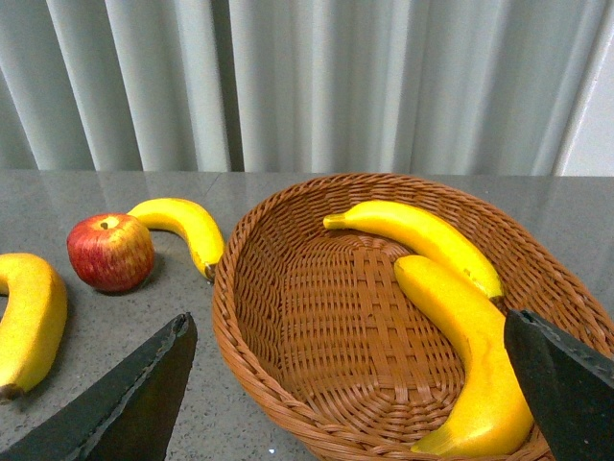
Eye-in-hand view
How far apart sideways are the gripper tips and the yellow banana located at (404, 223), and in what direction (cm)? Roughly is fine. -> 9 cm to the right.
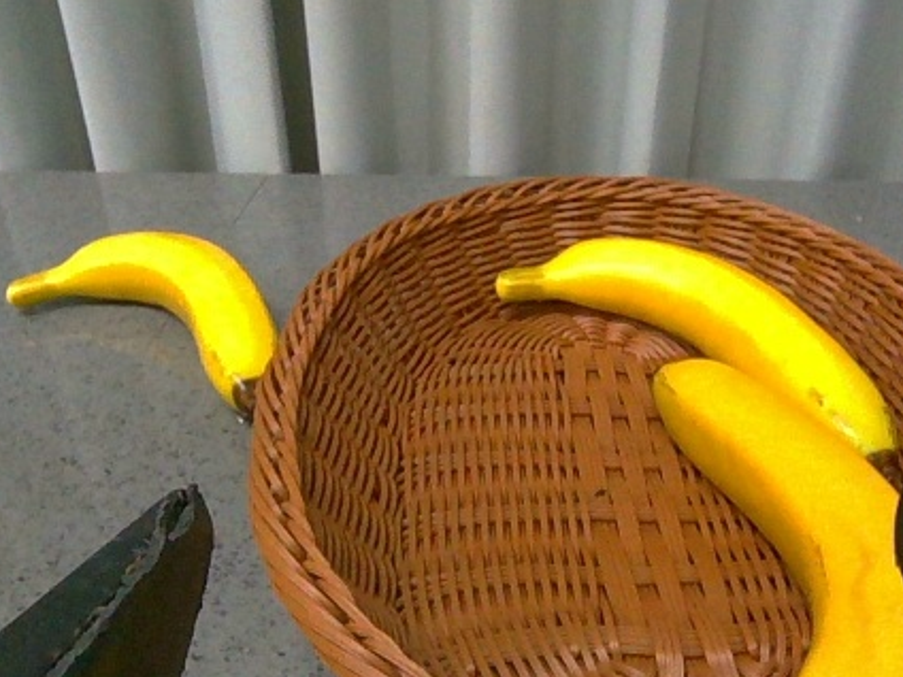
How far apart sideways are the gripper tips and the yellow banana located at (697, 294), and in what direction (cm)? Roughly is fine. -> 10 cm to the right.
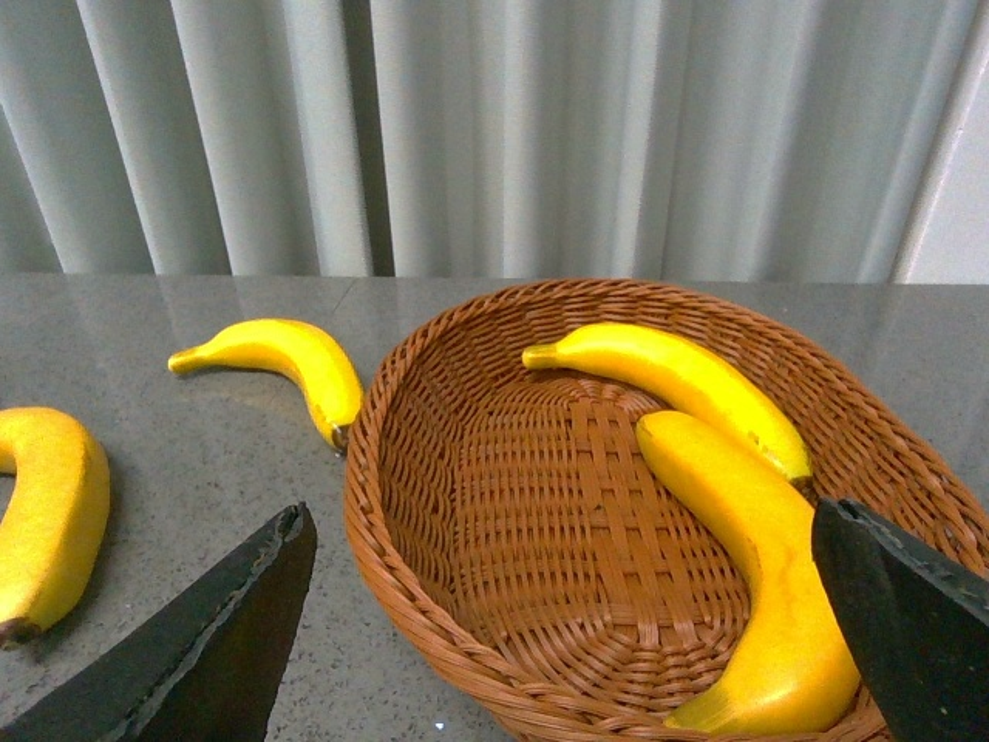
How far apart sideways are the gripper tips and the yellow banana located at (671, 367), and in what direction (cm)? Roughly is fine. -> 10 cm to the right.
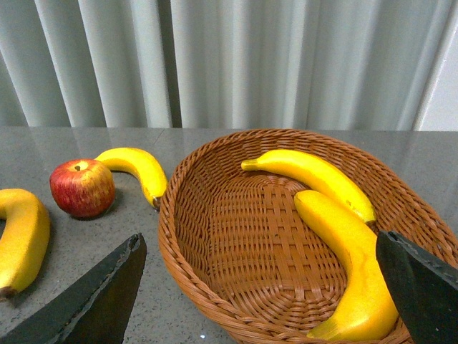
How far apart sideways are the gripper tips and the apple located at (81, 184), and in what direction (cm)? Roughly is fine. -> 18 cm to the left.
